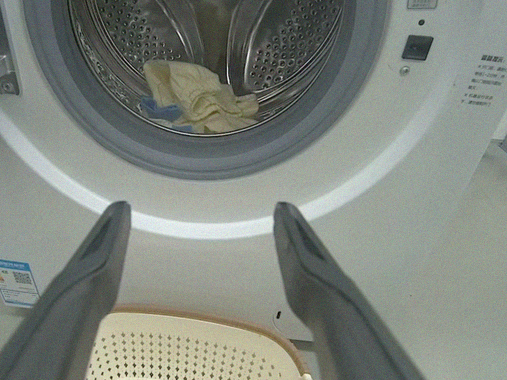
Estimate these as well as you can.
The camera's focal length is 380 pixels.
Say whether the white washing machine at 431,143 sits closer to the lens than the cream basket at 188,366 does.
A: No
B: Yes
B: Yes
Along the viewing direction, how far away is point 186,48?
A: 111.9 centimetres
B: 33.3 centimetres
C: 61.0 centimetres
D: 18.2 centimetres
C: 61.0 centimetres
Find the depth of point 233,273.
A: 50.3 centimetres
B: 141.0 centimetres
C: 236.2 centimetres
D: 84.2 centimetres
A: 50.3 centimetres
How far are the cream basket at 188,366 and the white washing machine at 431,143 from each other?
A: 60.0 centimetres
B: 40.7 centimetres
B: 40.7 centimetres
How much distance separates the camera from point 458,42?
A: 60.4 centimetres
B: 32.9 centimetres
B: 32.9 centimetres
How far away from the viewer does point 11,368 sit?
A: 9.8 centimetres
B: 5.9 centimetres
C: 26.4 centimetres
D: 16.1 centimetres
B: 5.9 centimetres
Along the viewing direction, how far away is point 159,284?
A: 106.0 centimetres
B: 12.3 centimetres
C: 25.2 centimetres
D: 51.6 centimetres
D: 51.6 centimetres
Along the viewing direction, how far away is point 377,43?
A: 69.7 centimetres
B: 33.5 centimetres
B: 33.5 centimetres
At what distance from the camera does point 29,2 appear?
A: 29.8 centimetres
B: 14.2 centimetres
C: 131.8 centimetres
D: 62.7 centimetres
A: 29.8 centimetres
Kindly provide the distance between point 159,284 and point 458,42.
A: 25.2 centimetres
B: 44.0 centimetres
B: 44.0 centimetres
